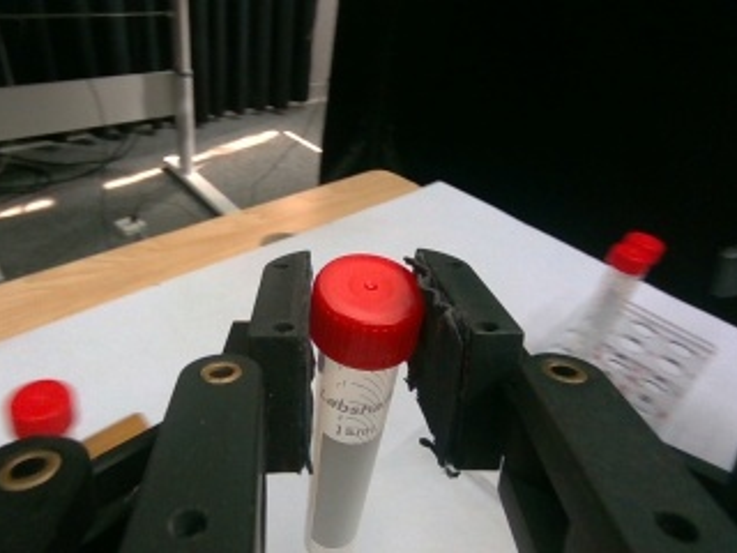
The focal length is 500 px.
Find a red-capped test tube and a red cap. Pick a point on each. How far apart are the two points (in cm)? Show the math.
Red-capped test tube: at (42, 402), depth ≈ 16.7 cm
Red cap: at (367, 305), depth ≈ 8.3 cm
Gap across the image ≈ 10.7 cm
Depth gap = 16.7 - 8.3 = 8.4 cm
Straight-line distance = sqrt(gap across the image^2 + depth gap^2) = sqrt(10.7^2 + 8.4^2) = 13.6 cm
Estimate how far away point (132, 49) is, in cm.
195.4
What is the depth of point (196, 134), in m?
2.221
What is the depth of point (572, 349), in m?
0.311
